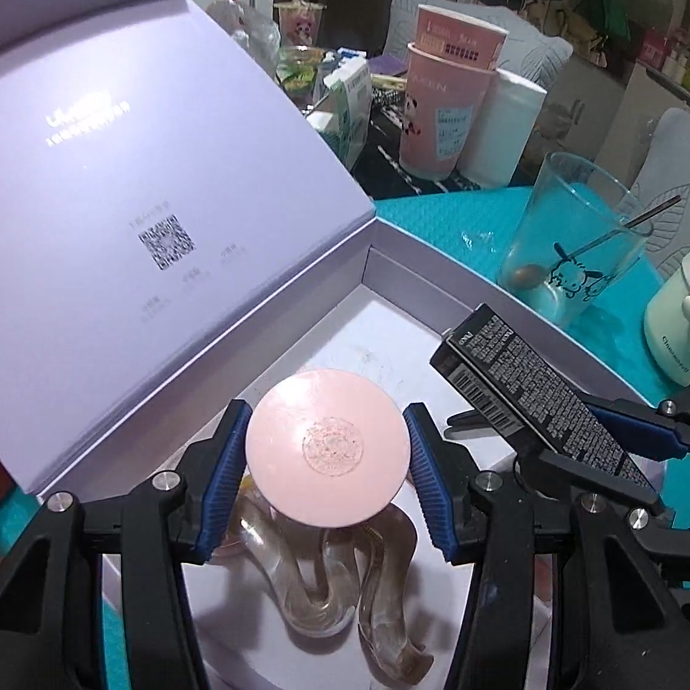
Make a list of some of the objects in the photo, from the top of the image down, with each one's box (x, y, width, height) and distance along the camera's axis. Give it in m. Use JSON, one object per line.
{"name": "pink paper cup", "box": [415, 4, 94, 66], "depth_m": 0.231}
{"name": "pink paper cup", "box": [399, 43, 95, 137], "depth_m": 0.280}
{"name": "clear drinking glass", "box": [499, 153, 153, 174], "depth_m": 0.178}
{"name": "metal spoon", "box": [506, 195, 176, 96], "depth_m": 0.220}

